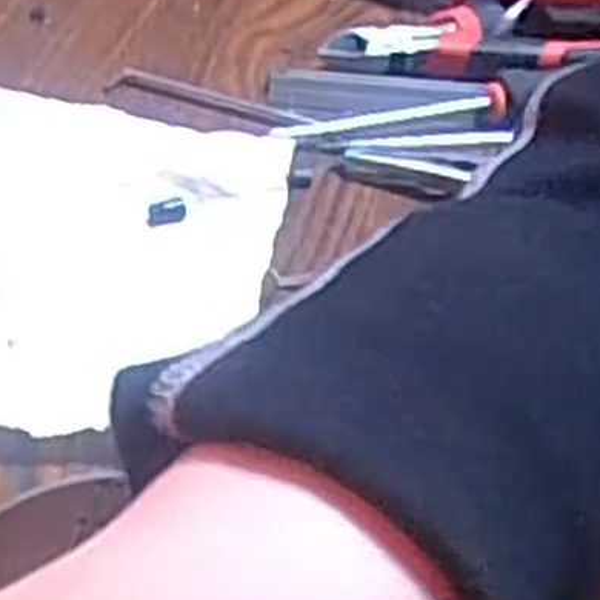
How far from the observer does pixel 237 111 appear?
491 millimetres

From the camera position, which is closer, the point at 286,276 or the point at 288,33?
the point at 286,276

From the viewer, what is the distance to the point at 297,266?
1.412ft

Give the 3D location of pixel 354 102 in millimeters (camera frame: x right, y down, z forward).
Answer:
(22, -79, 498)

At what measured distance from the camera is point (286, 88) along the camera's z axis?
0.502m

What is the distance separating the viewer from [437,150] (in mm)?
473

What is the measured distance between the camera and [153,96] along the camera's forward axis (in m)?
0.501

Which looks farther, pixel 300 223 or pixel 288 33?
pixel 288 33

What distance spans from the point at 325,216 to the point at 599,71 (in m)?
0.226

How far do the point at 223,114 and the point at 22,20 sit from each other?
107mm

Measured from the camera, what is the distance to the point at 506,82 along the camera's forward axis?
50.1 cm

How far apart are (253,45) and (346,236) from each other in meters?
0.120

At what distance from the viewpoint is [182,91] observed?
50.2 centimetres

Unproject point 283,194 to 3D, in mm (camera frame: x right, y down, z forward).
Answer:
(-6, -38, 448)

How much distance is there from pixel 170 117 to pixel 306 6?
0.102 m

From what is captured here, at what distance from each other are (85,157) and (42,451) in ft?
0.450

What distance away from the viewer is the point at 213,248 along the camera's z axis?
439mm

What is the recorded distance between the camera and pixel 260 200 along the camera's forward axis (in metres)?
0.443

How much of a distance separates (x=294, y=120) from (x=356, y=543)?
351 mm

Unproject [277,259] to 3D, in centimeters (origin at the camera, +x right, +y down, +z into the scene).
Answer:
(-0.8, -1.4, 43.0)
